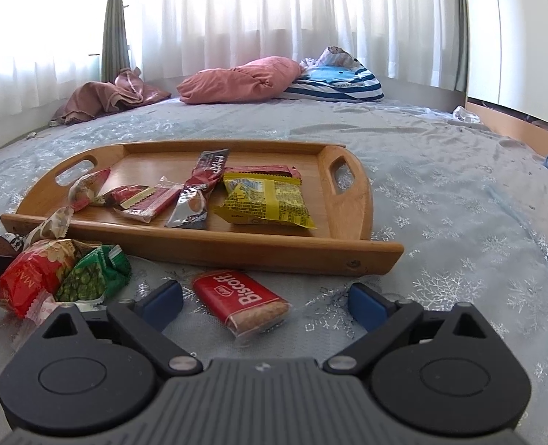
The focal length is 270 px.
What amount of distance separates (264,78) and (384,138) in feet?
2.213

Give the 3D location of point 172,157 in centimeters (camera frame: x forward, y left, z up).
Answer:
(36.4, 14.5, 9.3)

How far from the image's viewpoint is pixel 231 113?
2.474 feet

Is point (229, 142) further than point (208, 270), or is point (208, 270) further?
point (229, 142)

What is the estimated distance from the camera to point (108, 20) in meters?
1.162

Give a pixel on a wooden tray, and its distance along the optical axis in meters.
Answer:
(231, 248), 0.165 meters

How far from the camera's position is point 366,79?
3.653ft

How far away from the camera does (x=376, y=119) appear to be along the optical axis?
0.748 metres

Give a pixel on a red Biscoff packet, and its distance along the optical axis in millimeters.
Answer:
(243, 301), 136 millimeters

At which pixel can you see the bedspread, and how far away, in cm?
(468, 213), 24.1 cm

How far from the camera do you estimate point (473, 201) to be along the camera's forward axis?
269 mm

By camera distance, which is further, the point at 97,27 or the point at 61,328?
the point at 97,27

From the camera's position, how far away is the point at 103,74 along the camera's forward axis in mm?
1317

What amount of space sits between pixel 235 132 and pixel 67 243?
426 mm

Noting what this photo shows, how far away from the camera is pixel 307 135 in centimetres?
48.9

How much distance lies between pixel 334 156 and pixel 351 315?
22.0 cm

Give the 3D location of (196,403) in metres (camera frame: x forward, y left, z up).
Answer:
(0.043, 0.015, -0.035)

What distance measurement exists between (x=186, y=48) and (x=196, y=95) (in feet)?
2.458

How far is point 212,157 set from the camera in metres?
0.287

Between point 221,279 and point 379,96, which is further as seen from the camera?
point 379,96
